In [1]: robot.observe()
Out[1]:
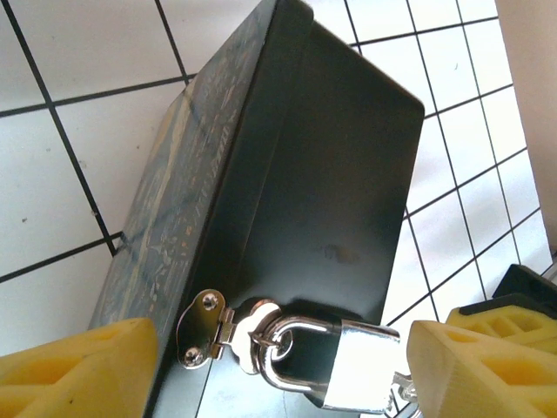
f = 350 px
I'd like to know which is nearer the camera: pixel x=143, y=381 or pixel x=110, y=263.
Pixel x=143, y=381.
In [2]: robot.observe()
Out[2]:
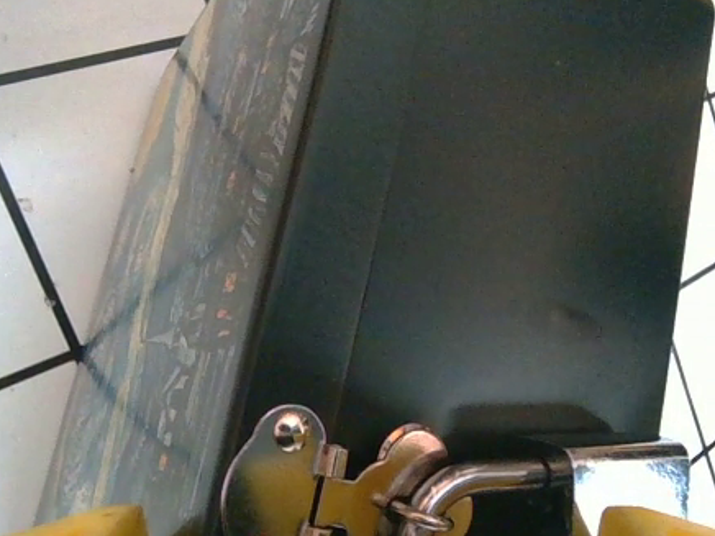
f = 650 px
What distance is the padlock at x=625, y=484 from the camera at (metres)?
~0.109 m.
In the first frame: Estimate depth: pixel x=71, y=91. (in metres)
~0.241 m.
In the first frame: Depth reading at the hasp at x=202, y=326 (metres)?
~0.102 m.
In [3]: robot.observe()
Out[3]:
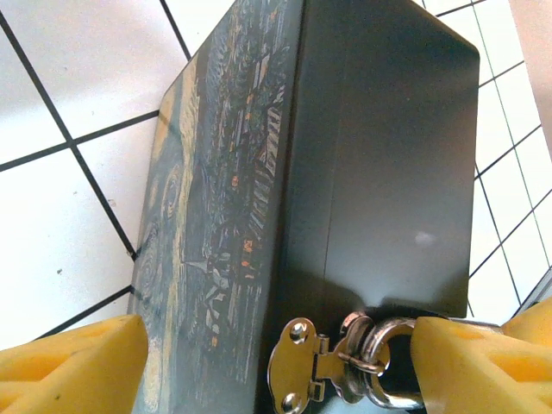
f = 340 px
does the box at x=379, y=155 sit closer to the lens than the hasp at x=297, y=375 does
Nope.
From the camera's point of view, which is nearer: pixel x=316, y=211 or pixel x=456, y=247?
Pixel x=316, y=211.
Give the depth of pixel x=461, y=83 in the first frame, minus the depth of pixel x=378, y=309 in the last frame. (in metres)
0.362 m.
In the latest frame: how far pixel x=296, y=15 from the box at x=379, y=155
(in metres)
~0.046 m.
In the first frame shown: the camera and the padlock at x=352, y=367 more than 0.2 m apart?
Nope.
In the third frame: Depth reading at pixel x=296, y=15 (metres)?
~0.091 m.
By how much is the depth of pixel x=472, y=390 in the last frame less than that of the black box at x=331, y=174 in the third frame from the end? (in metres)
0.061 m.
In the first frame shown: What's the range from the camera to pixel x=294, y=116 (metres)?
~0.120 m.
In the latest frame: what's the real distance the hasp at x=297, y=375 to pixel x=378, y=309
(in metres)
~0.029 m.
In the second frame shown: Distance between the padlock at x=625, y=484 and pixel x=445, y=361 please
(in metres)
~0.037 m.
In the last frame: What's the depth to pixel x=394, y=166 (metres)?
~0.106 m.
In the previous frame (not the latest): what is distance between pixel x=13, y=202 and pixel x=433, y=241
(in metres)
~0.180 m.
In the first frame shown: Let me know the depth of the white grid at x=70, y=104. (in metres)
~0.241 m.
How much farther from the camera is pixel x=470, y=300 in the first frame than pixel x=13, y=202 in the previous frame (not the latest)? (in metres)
0.223 m.
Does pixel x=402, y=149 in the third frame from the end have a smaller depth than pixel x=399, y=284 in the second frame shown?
Nope.
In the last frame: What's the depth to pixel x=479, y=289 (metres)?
~0.424 m.
